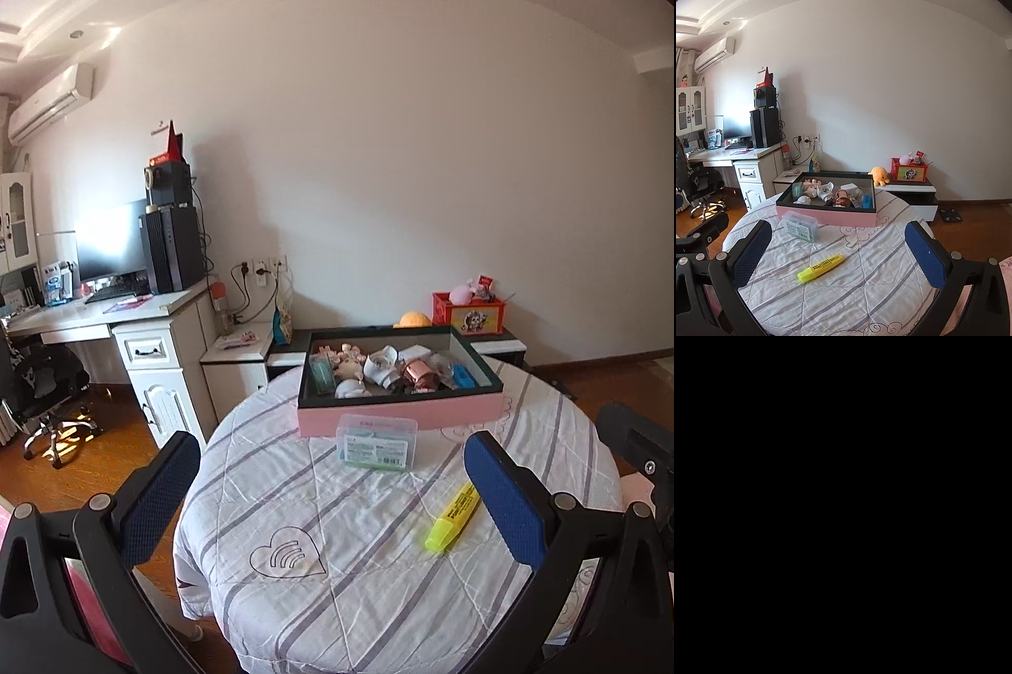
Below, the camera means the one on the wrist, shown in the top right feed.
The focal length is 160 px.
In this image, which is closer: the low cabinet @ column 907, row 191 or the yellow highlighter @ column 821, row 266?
The yellow highlighter.
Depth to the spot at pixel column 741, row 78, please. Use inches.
57.7 inches.
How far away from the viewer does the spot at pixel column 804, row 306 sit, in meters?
0.187 meters.
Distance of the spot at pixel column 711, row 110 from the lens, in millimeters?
1633 millimeters.
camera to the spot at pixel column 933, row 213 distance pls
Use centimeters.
129.4 centimeters.
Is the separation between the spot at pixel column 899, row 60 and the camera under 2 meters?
Yes.
